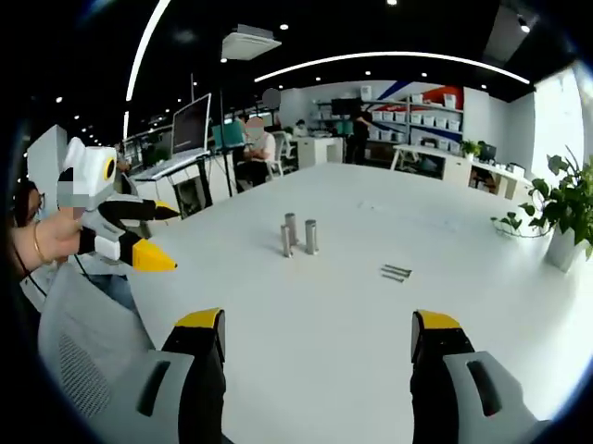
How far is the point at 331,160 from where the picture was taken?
It's about 3.99 metres away.
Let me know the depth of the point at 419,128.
It's about 4.18 metres away.
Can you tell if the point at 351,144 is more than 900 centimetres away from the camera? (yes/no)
No
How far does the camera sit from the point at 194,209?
Maybe 2.31 metres.
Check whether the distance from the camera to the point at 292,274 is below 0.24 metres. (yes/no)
No
